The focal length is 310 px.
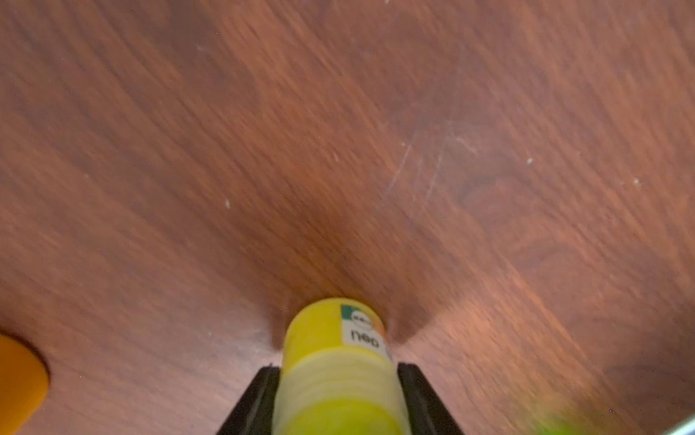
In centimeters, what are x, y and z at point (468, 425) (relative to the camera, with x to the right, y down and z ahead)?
(4.7, 7.4, 12.0)

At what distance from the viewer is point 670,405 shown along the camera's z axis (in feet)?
0.404

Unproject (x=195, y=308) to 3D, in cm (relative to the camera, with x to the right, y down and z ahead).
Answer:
(-4.7, 2.6, 9.5)

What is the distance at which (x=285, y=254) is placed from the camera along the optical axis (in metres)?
0.090

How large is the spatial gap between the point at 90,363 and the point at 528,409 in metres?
0.154

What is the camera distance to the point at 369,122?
3.14 inches

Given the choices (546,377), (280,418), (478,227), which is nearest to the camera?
(280,418)

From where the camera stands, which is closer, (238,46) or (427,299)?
(238,46)

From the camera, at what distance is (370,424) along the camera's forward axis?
0.068 metres

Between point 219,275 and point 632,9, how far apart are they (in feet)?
0.415

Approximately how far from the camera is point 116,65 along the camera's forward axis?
7.2cm

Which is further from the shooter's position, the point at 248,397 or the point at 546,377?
the point at 546,377

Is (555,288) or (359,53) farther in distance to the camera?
(555,288)

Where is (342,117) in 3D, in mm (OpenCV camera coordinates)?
(-1, -24, 79)

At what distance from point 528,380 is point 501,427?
2.3cm

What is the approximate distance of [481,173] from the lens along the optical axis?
0.087 m

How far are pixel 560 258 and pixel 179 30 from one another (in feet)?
0.398

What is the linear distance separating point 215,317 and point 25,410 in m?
0.062

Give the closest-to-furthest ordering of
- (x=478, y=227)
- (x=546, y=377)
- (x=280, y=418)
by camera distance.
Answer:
(x=280, y=418), (x=478, y=227), (x=546, y=377)

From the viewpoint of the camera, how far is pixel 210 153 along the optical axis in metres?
0.080

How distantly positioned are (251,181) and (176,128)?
2.2 cm

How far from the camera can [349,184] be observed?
85mm

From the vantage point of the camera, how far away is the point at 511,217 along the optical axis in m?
0.092
